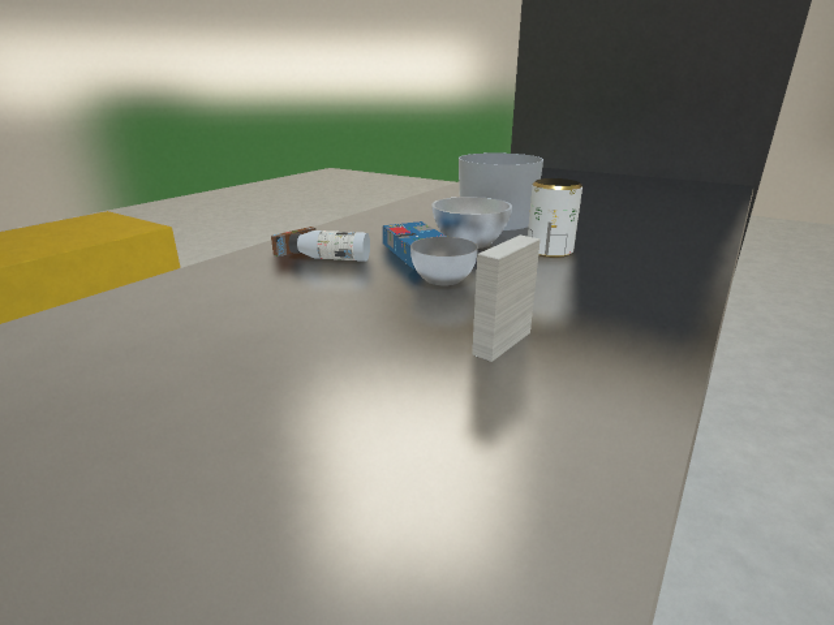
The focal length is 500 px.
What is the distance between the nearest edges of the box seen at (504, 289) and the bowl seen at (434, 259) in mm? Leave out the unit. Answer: 121
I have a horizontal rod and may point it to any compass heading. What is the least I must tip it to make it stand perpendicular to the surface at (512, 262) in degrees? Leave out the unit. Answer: 0
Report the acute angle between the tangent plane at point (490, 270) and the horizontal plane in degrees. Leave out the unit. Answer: 90
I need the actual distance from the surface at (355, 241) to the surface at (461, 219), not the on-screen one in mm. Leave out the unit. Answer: 170
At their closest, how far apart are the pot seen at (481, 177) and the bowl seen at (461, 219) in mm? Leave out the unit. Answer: 17
